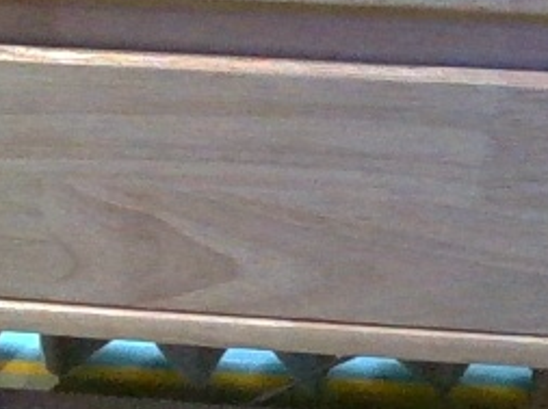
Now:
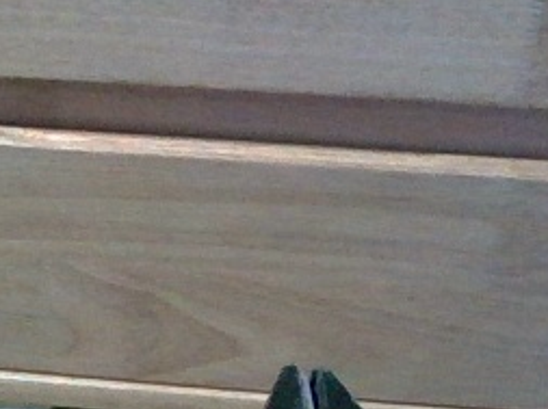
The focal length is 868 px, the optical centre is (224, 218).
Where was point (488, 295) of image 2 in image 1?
[480, 209]
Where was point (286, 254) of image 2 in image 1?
[282, 169]
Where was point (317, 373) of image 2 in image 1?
on the gripper
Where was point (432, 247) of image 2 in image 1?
[424, 160]
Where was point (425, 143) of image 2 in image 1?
[416, 55]
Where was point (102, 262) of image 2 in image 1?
[102, 182]
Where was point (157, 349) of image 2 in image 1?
[155, 273]
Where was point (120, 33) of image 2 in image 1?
out of view
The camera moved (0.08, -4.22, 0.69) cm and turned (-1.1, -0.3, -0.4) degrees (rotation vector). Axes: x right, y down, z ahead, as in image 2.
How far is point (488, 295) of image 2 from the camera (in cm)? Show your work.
Same point in image 1: (480, 209)
Lens distortion: small
With the camera's turn undone = (480, 209) rotated by (1.1, 0.3, 0.4) degrees = (485, 194)
Parallax in y = 194 - 295 = -101 px
Pixels from centre = 194 - 218 = -24 px
Depth = (focal length · move down - pixels from centre · move ahead) / parallax = (868 · (-4.22) - (-24) · 0.69) / (-101) = (-3662.96 - (-16.56)) / (-101) = -3646.4 / (-101) = 36.1 cm
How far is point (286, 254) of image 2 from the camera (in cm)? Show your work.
Same point in image 1: (282, 169)
Lens distortion: small
With the camera's turn undone = (282, 169) rotated by (1.1, 0.3, 0.4) degrees = (287, 153)
Parallax in y = 153 - 254 = -101 px
Pixels from centre = 153 - 218 = -65 px
Depth = (focal length · move down - pixels from centre · move ahead) / parallax = (868 · (-4.22) - (-65) · 0.69) / (-101) = (-3662.96 - (-44.85)) / (-101) = -3618.11 / (-101) = 35.8 cm
